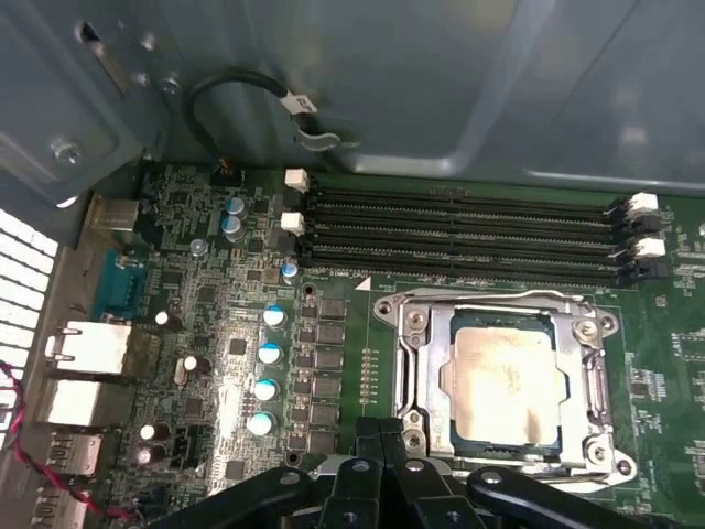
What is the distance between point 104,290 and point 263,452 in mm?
90

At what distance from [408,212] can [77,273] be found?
0.13m

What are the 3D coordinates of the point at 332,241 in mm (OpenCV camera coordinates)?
(-8, -12, 188)

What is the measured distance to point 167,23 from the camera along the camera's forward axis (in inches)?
5.14

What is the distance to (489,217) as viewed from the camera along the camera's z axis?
7.67 inches

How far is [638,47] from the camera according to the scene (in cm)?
12.8

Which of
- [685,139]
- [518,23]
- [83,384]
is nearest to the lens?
[518,23]

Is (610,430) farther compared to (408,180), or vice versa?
(408,180)

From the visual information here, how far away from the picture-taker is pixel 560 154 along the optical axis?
0.594 ft

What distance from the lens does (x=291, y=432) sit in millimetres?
167

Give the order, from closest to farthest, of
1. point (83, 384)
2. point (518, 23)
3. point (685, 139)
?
point (518, 23), point (83, 384), point (685, 139)

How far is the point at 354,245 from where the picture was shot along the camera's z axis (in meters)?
0.19

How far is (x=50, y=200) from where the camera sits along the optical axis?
141mm

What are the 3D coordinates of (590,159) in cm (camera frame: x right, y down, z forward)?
(10.2, -4.6, 18.3)

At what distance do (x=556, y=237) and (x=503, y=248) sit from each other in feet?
0.08

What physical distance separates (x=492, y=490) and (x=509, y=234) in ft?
0.39

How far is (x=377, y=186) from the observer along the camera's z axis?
200 mm

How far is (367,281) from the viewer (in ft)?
0.61

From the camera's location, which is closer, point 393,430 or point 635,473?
point 393,430

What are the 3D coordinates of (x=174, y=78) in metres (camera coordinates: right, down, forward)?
(-0.061, -0.066, 0.150)

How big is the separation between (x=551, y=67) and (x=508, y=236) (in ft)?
0.24

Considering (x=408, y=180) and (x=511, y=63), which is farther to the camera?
(x=408, y=180)

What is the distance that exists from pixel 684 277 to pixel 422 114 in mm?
137
